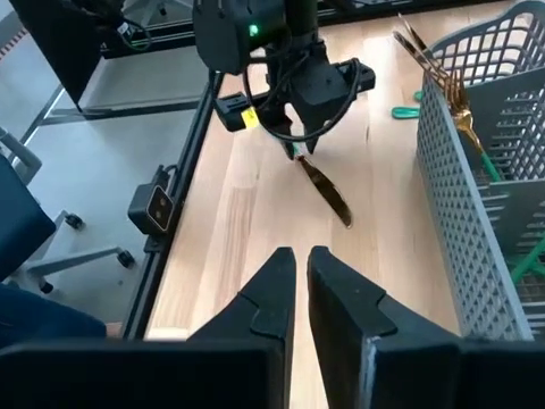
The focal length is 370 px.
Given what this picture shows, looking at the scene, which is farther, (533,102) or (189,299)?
(189,299)

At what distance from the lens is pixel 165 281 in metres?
0.413

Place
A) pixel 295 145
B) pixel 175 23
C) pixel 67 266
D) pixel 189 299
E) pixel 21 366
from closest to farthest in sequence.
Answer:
pixel 21 366, pixel 189 299, pixel 295 145, pixel 175 23, pixel 67 266

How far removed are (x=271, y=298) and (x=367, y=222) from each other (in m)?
0.349

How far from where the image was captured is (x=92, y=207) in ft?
5.725

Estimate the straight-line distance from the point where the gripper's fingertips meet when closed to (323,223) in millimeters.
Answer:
310

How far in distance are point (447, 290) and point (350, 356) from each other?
0.314 m

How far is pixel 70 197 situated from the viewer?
5.983ft

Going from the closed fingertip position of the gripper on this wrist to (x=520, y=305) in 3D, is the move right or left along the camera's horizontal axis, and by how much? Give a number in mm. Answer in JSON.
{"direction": "right", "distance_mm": 126}

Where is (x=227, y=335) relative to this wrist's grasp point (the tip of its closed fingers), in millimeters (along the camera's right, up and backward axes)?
(-15, -2, 51)

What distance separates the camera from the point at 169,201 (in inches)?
17.65

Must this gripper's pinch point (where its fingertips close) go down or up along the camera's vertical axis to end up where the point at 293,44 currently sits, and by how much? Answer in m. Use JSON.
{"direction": "up", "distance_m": 0.174}

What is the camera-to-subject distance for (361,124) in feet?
1.633

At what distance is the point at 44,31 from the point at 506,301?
2.496 m

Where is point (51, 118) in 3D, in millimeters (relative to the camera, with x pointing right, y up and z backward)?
(-1411, 548, -2328)

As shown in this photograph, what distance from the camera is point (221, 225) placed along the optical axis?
1.455ft

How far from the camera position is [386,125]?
1.595 ft

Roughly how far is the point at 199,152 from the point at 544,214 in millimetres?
411

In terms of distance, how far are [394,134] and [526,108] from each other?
158mm

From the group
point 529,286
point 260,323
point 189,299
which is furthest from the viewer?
point 189,299

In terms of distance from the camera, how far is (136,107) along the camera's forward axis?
2.178m

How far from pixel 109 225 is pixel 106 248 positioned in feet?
0.823

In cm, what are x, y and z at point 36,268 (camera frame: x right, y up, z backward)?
(-87.5, -23.8, -135.1)

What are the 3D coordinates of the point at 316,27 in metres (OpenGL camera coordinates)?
(0.043, 0.174, -0.365)

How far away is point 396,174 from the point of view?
43.6 centimetres

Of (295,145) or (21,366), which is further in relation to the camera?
(295,145)

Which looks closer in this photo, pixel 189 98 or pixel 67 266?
pixel 67 266
